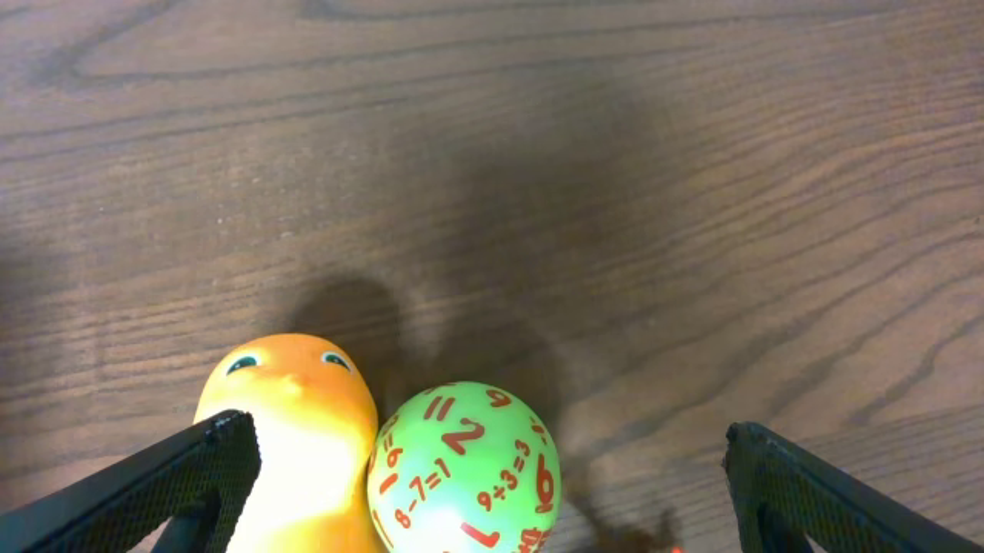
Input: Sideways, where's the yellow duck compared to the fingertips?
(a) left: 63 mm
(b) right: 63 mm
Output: a
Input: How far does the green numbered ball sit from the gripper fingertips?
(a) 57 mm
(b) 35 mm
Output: a
